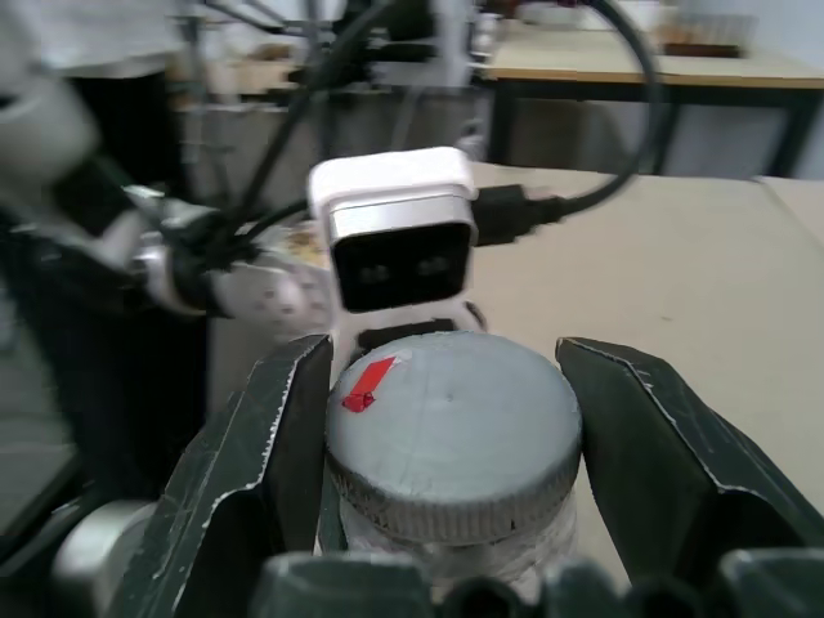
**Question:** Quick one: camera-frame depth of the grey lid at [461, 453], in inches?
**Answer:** 3.1 in.

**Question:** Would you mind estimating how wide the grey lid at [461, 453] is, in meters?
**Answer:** 0.042 m.

